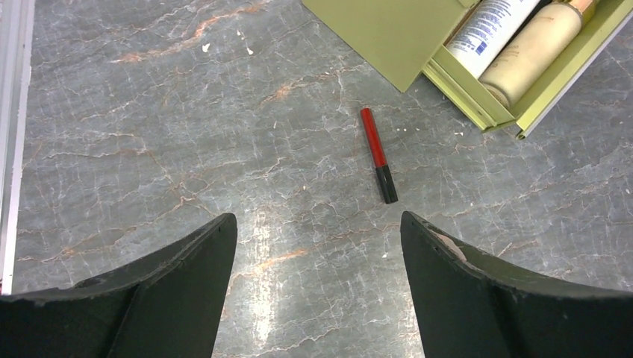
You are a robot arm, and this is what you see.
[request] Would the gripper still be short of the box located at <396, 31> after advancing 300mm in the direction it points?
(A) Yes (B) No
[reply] B
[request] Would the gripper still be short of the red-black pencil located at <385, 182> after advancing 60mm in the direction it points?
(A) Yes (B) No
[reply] A
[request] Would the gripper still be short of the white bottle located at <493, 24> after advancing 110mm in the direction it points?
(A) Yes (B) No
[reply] A
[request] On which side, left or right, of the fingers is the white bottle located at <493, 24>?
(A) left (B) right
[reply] B
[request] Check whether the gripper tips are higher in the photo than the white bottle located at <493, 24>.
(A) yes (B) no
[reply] B
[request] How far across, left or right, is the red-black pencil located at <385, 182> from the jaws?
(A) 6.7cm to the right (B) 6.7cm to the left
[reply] A
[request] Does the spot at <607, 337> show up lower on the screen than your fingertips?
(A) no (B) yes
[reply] B
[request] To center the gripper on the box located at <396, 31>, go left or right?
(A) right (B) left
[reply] A
